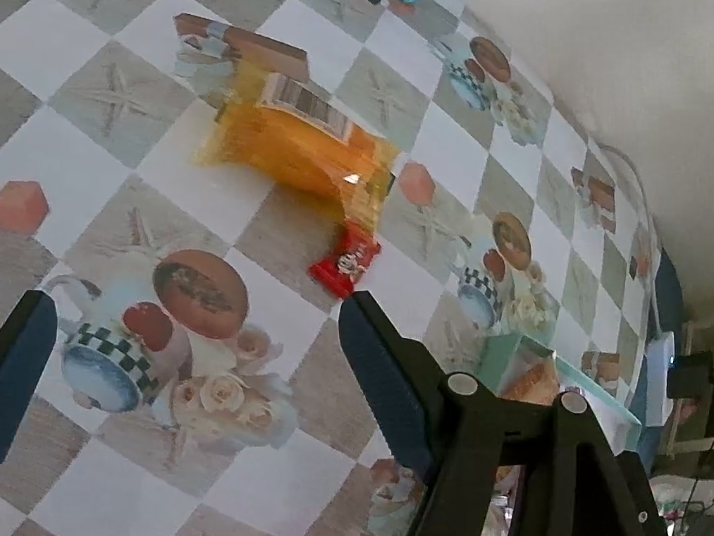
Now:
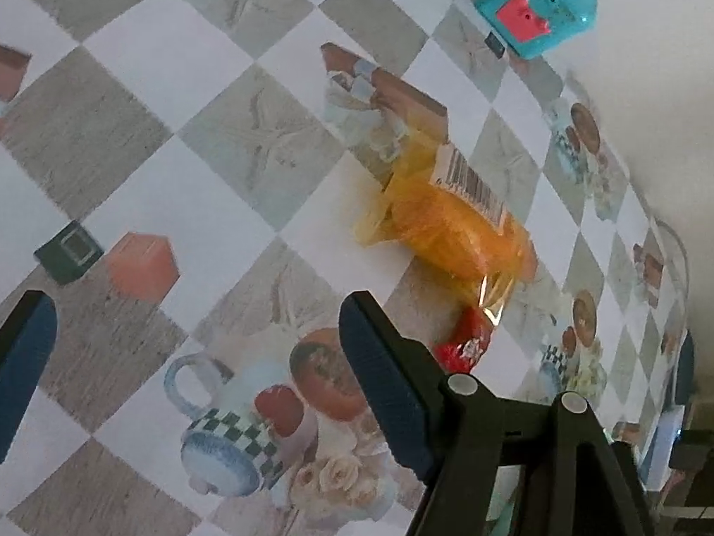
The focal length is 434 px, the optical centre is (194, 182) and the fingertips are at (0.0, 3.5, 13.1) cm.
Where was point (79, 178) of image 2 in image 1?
out of view
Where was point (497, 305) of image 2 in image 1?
[365, 219]
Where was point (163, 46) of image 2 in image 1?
[37, 38]
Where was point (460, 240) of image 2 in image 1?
[299, 153]
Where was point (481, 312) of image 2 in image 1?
[357, 231]
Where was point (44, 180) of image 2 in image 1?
out of view
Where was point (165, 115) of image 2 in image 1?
[36, 90]
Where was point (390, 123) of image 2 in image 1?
[242, 71]
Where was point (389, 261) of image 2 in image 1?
[246, 187]
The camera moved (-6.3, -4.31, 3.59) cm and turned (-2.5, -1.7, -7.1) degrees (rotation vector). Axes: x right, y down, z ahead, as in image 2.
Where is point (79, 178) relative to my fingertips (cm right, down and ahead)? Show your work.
Match in image 1: out of view, so can't triangulate
Depth: about 18.5 cm
Right of the camera = (x - centre x) * depth / focal length = (79 - 194) * 18.5 / 434 = -4.9 cm
Down from the camera = (y - centre y) * depth / focal length = (178 - 182) * 18.5 / 434 = -0.2 cm
From the fingertips = (right, down, depth) - fingertips = (-4.9, -0.2, 18.5) - (0.0, 3.5, 13.1) = (-4.9, -3.7, 5.4) cm
Would closing now pinch that exact spot? no
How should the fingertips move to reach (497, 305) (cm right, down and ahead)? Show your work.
Match in image 1: (365, 219)
Lens distortion: too large to triangulate
Depth: about 17.9 cm
Right of the camera: about 15.8 cm
Down from the camera: about 6.4 cm
From the fingertips = (right, down, depth) - fingertips = (15.8, 6.4, 17.9) - (0.0, 3.5, 13.1) = (15.8, 2.9, 4.8) cm
Would closing now pinch that exact spot? no
